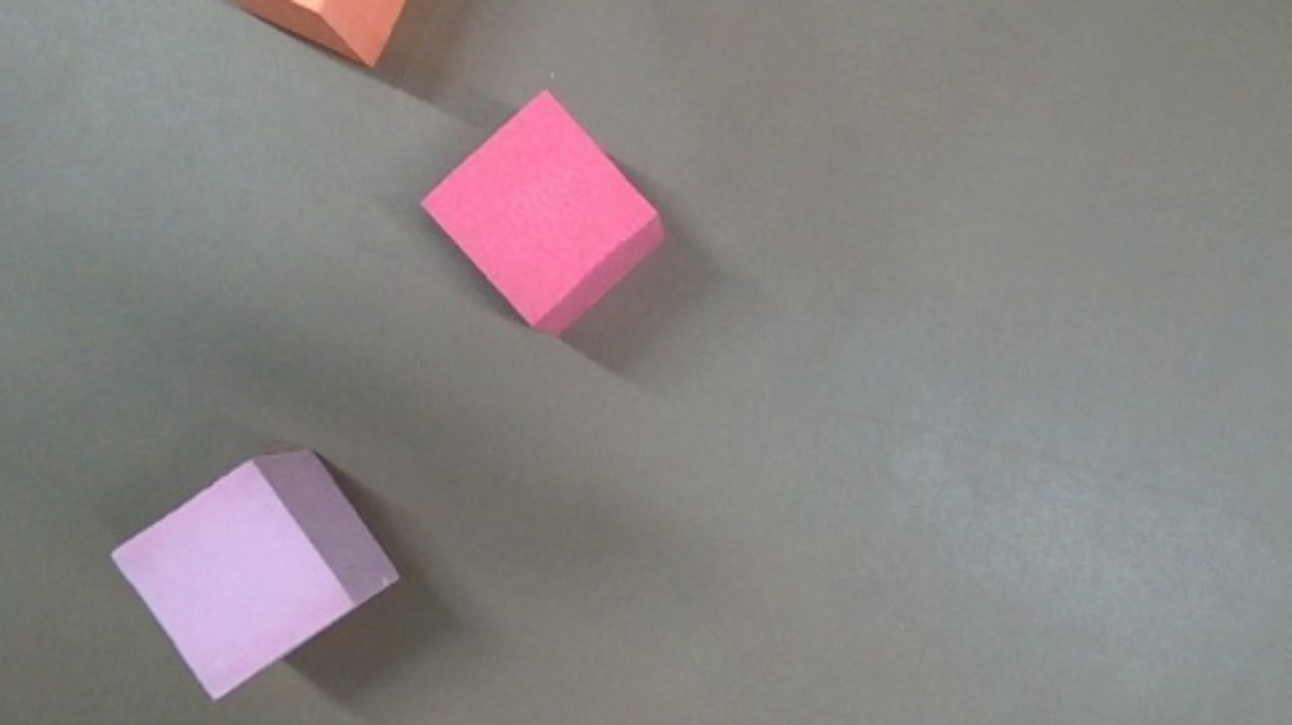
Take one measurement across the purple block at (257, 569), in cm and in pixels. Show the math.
True span ≈ 6.2 cm
Edge pixels: (204, 489), (304, 639)
Apparent span = √((304 - 204)² + (639 - 489)²) = 180 px
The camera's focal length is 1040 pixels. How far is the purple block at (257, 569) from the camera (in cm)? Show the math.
Depth = focal length × true span / apparent span = 1040 × 6.2 / 180 = 35.8 cm
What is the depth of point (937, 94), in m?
0.429
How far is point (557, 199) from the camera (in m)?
0.363
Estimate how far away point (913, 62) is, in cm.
42.9
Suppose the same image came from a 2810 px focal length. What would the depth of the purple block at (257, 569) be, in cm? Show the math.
Depth = focal length × true span / apparent span = 2810 × 6.2 / 180 = 96.8 cm
